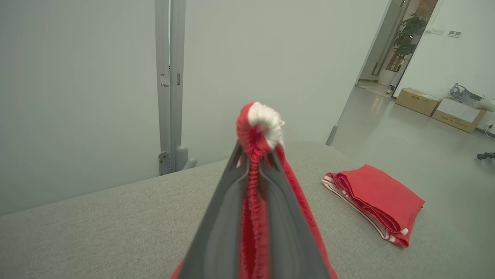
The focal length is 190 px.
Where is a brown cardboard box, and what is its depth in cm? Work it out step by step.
Location: (413, 99)
Edges: (414, 110), (421, 92)
Size in the image = sqrt((421 - 414)^2 + (110 - 92)^2) = 19 px
Actual size: about 29.6 cm
Distance = focal length * actual size / size in the image = 190 * 29.6 / 19 = 296.0 cm
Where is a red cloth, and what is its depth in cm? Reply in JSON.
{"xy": [382, 198], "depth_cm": 36.3}
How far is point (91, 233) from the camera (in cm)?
24.2
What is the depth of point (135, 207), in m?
0.287
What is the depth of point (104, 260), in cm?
21.7
